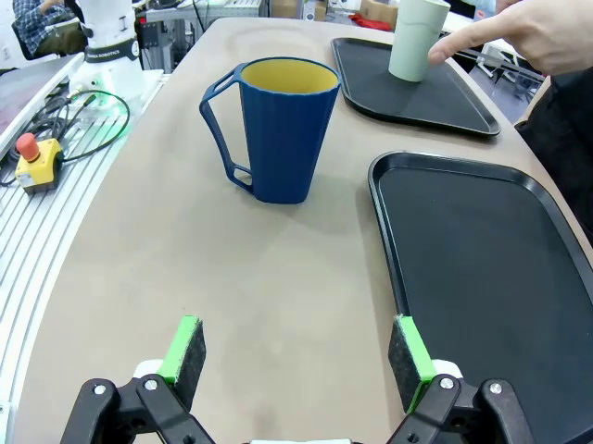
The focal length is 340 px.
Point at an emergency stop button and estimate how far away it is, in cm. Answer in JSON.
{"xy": [34, 154], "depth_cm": 43.2}
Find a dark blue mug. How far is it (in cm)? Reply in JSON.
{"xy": [283, 130], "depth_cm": 23.8}
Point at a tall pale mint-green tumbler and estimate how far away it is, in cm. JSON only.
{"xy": [418, 38], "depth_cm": 46.9}
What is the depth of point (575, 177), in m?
0.395
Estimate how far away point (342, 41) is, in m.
0.625
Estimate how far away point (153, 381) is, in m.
0.082
